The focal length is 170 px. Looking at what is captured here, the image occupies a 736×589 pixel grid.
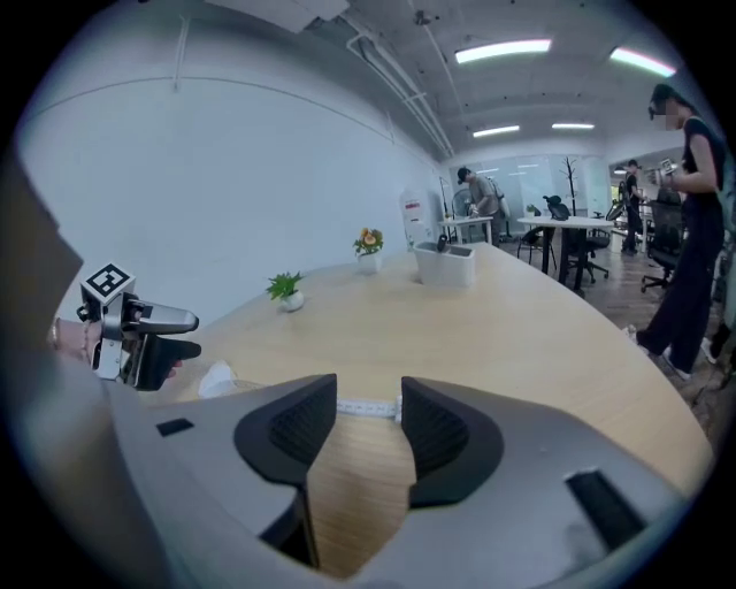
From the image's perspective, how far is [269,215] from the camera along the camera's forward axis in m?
0.91

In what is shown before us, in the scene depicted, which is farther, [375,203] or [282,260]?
[375,203]

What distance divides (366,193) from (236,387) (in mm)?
1881

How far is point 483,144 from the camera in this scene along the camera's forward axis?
3.46 m

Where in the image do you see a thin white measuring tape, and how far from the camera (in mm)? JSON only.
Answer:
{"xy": [367, 406], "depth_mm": 146}

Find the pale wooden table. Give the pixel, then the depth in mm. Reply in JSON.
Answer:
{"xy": [506, 334], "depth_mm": 179}

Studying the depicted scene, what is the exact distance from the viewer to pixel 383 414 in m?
0.14

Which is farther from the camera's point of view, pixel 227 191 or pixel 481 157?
pixel 481 157

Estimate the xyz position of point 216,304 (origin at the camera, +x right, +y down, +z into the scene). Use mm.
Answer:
(-739, 79, 688)

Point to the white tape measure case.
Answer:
(219, 379)

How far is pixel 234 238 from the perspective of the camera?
2.471 ft

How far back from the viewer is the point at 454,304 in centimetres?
28.0

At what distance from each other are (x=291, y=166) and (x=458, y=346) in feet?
4.51

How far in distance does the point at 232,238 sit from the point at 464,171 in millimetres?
3254

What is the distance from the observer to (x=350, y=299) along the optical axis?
418mm

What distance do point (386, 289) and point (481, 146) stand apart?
5952mm

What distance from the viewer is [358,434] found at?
4.76 inches

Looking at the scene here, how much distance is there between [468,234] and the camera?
11.264ft

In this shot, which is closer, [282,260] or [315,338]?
[315,338]

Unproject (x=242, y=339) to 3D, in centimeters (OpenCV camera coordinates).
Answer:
(-28.6, 11.8, 33.5)
